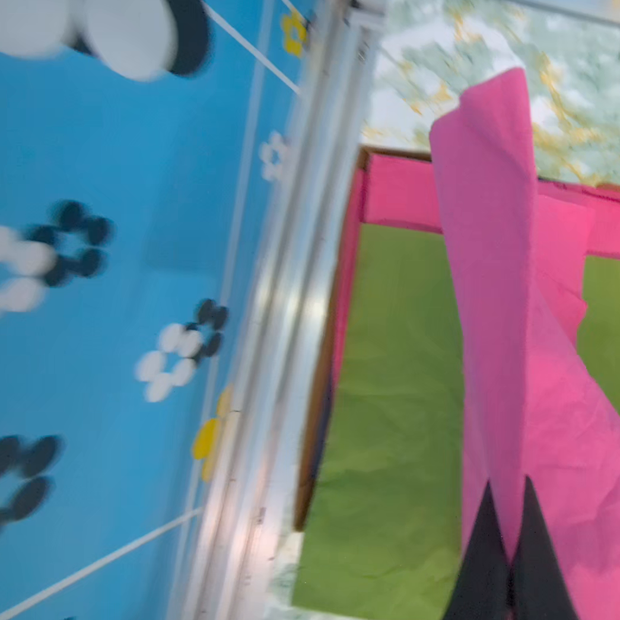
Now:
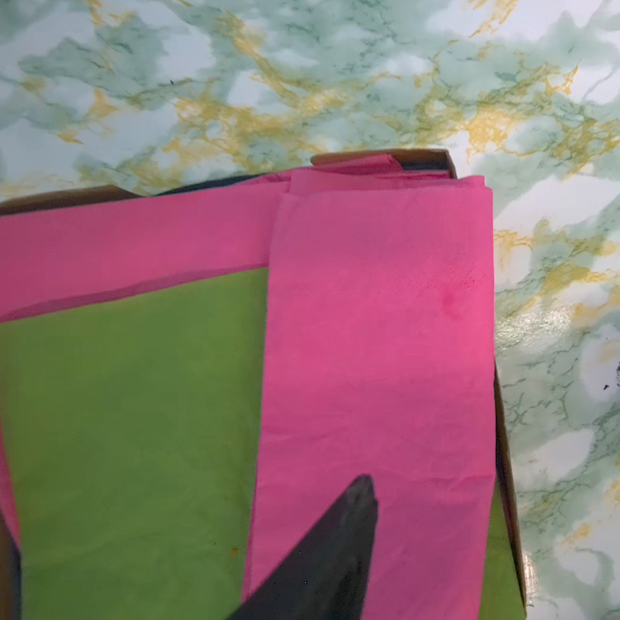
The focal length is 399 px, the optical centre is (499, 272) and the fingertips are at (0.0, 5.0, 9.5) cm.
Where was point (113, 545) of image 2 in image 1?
[395, 398]
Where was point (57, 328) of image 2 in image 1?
[402, 240]
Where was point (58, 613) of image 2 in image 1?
[351, 427]
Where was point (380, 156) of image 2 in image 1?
out of view
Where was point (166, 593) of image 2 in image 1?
[420, 445]
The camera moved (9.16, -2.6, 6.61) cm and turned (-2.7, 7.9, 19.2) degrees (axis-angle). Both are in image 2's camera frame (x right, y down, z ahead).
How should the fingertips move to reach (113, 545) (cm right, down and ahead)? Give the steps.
Same point in image 1: (395, 398)
Lens distortion: small
With the camera's turn undone = (395, 398) rotated by (2.7, -7.9, -19.2) degrees = (383, 419)
Shift in x = 383 - 113 = 270 px
Pixels from centre = 383 - 499 = -116 px
Depth = (focal length * move right - pixels from centre * move ahead) / shift = (399 * 9.16 - (-116) * 6.61) / 270 = (3654.84 - (-766.76)) / 270 = 4421.6 / 270 = 16.4 cm
Right of the camera: about -15.9 cm
Down from the camera: about 10.6 cm
From the fingertips = (right, down, depth) - fingertips = (-15.9, 10.6, 16.4) - (0.0, 5.0, 9.5) = (-15.9, 5.6, 6.9) cm
Between the fingers? no
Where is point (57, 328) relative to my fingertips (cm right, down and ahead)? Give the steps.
Same point in image 1: (402, 240)
Lens distortion: small
With the camera's turn undone = (402, 240) rotated by (2.7, -7.9, -19.2) degrees = (333, 264)
Shift in x = 333 - 57 = 276 px
Pixels from centre = 333 - 499 = -166 px
Depth = (focal length * move right - pixels from centre * move ahead) / shift = (399 * 9.16 - (-166) * 6.61) / 276 = (3654.84 - (-1097.26)) / 276 = 4752.1 / 276 = 17.2 cm
Right of the camera: about -19.2 cm
Down from the camera: about 2.3 cm
From the fingertips = (right, down, depth) - fingertips = (-19.2, 2.3, 17.2) - (0.0, 5.0, 9.5) = (-19.2, -2.7, 7.7) cm
Between the fingers? no
